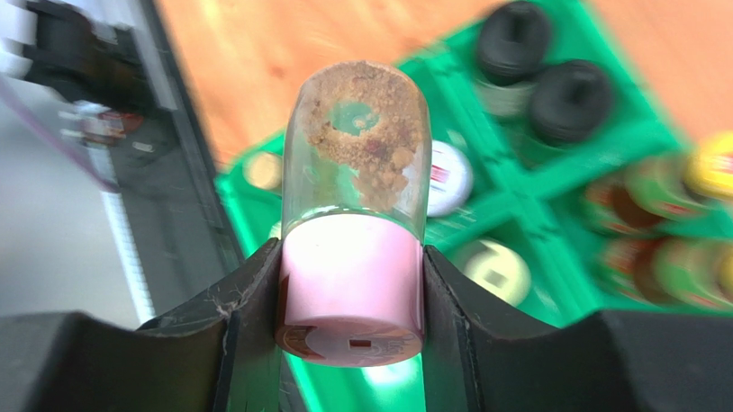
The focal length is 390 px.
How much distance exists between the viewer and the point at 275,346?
0.364 ft

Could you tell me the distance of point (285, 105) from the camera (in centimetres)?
46.6

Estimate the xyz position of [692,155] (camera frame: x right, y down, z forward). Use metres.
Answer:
(0.172, -0.027, 0.208)

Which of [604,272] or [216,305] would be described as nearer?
[216,305]

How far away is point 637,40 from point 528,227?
0.767 ft

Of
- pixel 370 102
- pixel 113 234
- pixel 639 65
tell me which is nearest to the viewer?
pixel 370 102

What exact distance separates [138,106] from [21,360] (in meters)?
0.566

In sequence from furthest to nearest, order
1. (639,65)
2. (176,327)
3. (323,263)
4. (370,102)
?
(639,65) → (370,102) → (323,263) → (176,327)

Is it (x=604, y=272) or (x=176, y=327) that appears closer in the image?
(x=176, y=327)

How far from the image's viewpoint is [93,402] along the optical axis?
40 millimetres

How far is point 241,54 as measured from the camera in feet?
1.609

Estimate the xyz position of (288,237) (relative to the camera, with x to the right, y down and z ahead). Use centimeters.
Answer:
(-2.4, 1.0, 12.0)

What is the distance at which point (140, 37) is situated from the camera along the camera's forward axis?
1.747 feet

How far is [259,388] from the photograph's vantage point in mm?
94

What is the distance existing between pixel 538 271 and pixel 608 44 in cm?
19.1

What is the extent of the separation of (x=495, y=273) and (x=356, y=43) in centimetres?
31.2

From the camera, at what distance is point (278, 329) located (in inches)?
4.22

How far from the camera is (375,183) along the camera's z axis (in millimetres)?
122

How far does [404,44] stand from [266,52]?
17.4 centimetres

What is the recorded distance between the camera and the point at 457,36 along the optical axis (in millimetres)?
381

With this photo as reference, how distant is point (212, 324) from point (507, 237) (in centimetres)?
30.3

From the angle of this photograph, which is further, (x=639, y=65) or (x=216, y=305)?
(x=639, y=65)

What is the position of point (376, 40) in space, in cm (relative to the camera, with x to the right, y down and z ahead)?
(1.2, -19.2, 44.7)
